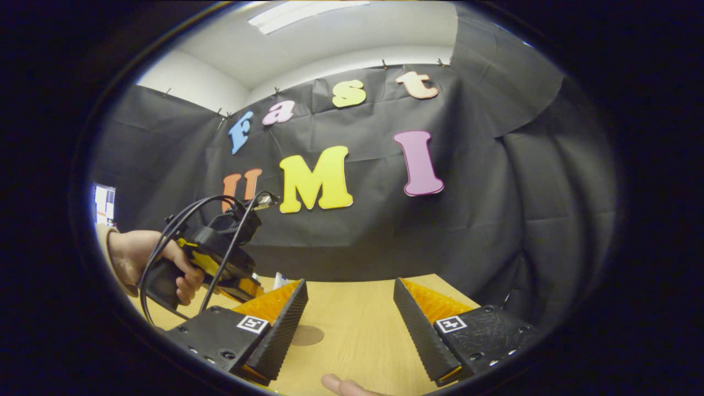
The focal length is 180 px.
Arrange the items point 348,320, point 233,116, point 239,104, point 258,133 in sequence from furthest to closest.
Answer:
point 239,104
point 233,116
point 258,133
point 348,320

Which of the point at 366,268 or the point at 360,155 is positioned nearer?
the point at 366,268

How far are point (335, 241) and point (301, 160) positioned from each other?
47.1 cm

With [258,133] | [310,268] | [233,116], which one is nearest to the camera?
[310,268]

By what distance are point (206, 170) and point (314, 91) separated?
1.056 metres

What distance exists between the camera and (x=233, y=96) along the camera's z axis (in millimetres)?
1428

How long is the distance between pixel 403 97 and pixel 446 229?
75.2 centimetres

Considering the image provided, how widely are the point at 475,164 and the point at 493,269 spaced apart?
0.480 m

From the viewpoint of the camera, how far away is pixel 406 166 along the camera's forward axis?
0.639 m

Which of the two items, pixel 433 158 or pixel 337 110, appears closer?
pixel 433 158

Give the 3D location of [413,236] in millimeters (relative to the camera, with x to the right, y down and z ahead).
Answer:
(220, 143, 611)

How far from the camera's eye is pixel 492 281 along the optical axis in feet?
1.526

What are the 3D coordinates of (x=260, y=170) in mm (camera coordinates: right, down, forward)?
(-530, -208, 878)

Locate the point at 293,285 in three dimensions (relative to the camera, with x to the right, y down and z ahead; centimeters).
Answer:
(-5.1, 8.0, 12.8)

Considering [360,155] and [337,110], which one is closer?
[360,155]

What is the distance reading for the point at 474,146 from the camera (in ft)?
1.854

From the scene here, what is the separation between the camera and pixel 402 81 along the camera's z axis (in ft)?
2.395

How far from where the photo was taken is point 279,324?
0.227ft

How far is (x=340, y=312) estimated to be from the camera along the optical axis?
38.4 centimetres

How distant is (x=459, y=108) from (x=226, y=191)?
1.412m

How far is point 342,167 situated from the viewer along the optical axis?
2.451 ft

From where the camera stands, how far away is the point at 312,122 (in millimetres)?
860

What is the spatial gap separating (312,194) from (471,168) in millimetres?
681
